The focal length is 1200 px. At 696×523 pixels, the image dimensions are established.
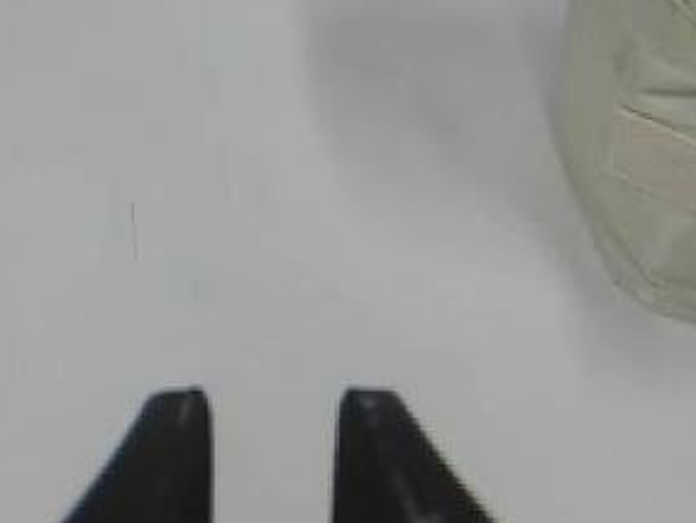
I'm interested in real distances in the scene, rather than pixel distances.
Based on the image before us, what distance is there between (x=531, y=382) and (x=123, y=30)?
0.880ft

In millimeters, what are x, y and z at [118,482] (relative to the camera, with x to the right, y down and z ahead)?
(-18, 18, 97)

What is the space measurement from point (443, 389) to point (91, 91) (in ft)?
0.730

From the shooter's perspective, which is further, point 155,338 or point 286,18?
point 286,18

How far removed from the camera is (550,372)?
471mm

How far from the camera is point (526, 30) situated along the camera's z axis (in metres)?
0.599

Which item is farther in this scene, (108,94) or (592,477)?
(108,94)

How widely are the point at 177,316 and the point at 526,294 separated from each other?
5.52 inches

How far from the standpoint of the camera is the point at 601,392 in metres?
0.467

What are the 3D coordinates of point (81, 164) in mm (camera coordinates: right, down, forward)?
(-119, -43, 527)

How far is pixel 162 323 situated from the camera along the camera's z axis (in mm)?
474

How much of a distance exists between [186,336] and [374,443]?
1.221 feet

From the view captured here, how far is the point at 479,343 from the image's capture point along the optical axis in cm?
47.8

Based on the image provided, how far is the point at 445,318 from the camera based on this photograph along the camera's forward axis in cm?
48.4

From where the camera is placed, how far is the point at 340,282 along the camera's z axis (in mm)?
493

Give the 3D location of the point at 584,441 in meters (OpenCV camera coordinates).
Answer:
(0.085, 0.064, 0.453)

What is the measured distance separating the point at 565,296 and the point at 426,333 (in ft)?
0.196

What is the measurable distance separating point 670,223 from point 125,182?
226 millimetres

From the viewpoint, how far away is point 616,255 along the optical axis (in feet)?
1.590

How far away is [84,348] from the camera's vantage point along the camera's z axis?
1.524 ft

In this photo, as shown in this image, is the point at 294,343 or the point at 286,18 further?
the point at 286,18
